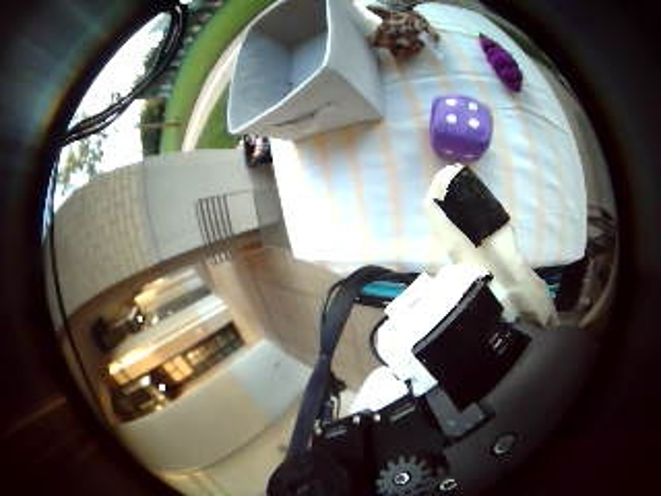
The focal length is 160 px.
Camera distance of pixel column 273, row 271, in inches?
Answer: Pixel column 273, row 271 sits about 81.7 in away.
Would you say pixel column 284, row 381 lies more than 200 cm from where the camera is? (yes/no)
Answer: Yes.
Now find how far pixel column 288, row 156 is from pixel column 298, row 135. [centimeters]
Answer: About 7.7 cm apart.
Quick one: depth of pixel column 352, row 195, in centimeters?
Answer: Depth: 29.1 cm.
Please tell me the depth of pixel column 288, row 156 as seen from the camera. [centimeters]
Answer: Pixel column 288, row 156 sits about 35.1 cm away.
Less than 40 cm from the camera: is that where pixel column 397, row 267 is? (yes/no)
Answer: Yes.
